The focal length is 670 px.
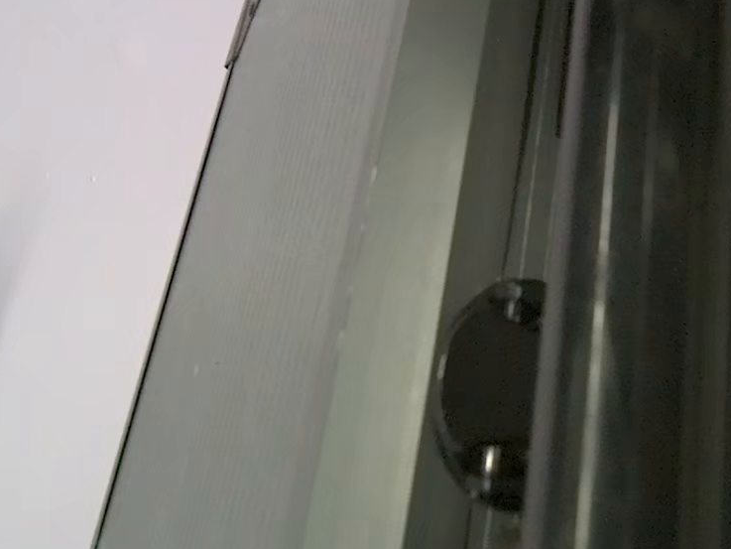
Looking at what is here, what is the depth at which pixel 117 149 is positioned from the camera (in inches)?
26.17

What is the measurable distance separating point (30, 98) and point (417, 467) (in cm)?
62.1

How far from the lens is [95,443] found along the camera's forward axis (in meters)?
0.643

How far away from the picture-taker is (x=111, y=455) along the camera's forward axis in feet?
2.111

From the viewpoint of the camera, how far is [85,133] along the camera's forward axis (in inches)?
25.89

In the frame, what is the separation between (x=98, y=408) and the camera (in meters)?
0.646

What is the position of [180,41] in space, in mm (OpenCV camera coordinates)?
(-165, -209, 689)

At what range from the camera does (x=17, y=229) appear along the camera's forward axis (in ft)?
2.096

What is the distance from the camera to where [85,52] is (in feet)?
2.170

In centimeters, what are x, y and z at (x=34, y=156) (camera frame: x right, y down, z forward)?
(-25.6, -9.7, 64.5)

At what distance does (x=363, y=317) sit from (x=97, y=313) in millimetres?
563

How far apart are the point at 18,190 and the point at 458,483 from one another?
605 millimetres

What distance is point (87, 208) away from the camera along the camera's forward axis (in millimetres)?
654

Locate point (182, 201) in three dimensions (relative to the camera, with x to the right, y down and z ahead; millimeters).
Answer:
(-153, -67, 677)

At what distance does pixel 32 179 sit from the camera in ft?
2.112
